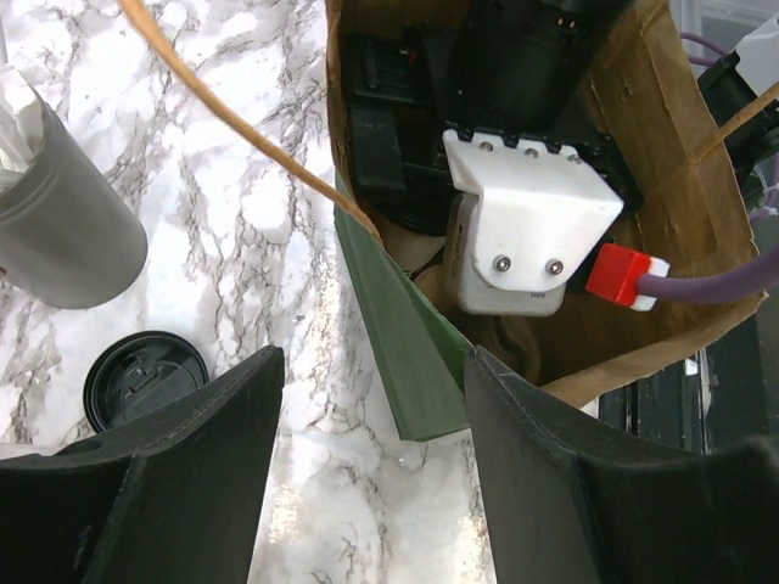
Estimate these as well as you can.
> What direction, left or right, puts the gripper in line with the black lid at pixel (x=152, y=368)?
Left
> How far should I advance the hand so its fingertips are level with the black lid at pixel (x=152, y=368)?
12 cm
